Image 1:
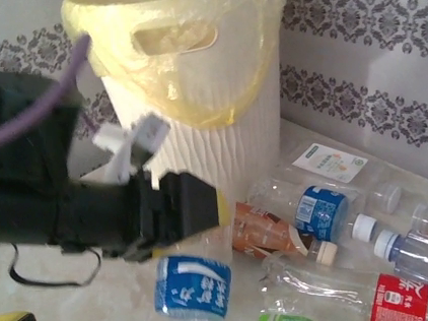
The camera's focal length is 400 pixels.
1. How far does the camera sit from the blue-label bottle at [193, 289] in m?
0.319 m
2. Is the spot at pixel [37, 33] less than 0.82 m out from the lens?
Yes
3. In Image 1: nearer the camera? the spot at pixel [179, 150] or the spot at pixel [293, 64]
The spot at pixel [179, 150]
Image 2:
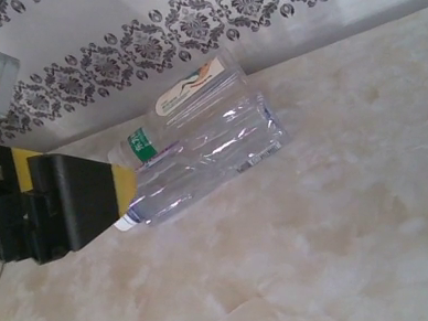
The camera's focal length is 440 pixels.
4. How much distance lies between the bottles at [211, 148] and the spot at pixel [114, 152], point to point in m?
0.116 m
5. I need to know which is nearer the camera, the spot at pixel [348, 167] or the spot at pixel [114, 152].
The spot at pixel [348, 167]
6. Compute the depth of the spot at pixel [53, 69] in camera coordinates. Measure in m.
0.518 m
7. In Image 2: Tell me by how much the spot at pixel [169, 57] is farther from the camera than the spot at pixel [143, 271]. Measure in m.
0.095 m
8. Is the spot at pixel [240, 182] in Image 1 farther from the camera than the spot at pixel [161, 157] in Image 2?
Yes
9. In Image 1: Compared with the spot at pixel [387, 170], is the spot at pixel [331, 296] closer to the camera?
Yes
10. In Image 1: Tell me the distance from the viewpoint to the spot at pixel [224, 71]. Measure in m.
0.446 m
